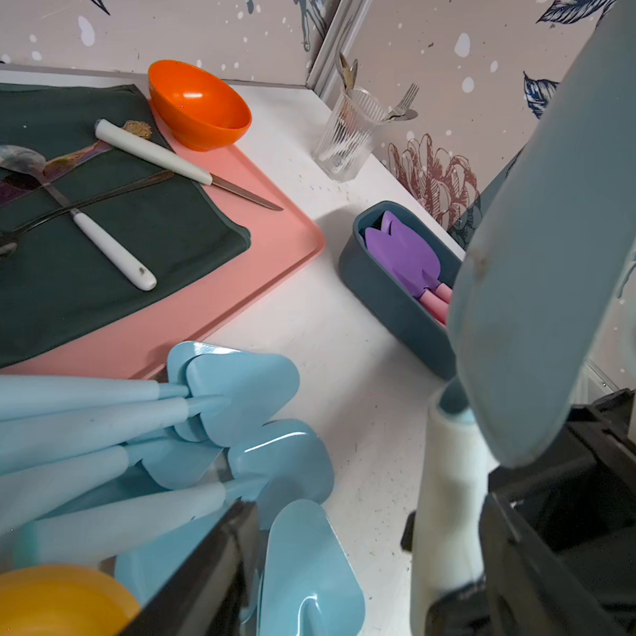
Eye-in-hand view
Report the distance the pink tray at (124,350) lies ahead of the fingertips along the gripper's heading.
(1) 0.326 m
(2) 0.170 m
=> (2)
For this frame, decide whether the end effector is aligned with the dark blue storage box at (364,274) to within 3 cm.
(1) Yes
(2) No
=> (2)
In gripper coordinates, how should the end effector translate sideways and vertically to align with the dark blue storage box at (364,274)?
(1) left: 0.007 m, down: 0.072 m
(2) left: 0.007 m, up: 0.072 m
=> (1)
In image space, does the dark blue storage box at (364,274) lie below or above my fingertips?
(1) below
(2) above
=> (2)
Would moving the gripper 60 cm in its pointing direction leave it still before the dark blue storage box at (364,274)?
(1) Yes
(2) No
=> (2)
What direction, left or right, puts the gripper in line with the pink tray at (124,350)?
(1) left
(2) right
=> (1)
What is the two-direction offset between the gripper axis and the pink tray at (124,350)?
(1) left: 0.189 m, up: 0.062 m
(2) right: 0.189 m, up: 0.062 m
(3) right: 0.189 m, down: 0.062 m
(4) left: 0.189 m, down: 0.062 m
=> (4)
